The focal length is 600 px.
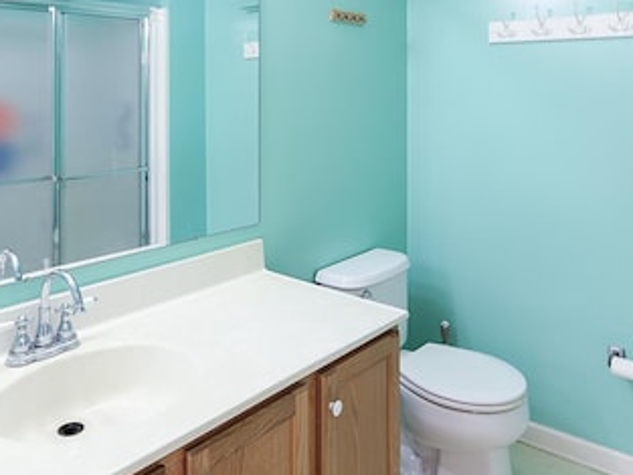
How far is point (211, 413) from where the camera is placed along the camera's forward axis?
1133mm

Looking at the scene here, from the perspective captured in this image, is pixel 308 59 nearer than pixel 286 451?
No

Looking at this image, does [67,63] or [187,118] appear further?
[187,118]

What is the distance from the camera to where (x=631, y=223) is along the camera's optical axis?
227cm

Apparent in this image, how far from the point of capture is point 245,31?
191cm

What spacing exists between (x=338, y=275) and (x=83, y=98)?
3.58 ft

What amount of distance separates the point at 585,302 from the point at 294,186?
1.22 metres

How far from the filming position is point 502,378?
2.11 m

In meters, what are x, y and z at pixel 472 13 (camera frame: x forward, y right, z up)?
(2.49, 0.65, 0.94)

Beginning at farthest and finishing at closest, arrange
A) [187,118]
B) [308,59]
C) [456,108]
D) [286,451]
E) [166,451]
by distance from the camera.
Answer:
1. [456,108]
2. [308,59]
3. [187,118]
4. [286,451]
5. [166,451]

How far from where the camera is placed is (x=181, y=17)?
1.72 meters

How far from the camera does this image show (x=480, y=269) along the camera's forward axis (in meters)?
2.64

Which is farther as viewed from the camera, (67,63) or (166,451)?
(67,63)

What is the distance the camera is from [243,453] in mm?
1211

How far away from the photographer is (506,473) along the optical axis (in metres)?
2.14

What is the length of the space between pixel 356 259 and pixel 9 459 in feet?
5.29

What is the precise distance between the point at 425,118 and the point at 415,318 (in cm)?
91

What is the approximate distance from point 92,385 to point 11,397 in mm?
189

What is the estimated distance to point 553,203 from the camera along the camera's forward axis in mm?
2422

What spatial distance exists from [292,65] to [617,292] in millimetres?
1474

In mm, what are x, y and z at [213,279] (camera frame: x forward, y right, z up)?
(1848, -318, -126)

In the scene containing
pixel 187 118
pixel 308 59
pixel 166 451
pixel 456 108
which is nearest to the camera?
pixel 166 451

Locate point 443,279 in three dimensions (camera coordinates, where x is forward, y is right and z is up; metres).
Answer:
(2.74, 0.57, -0.18)
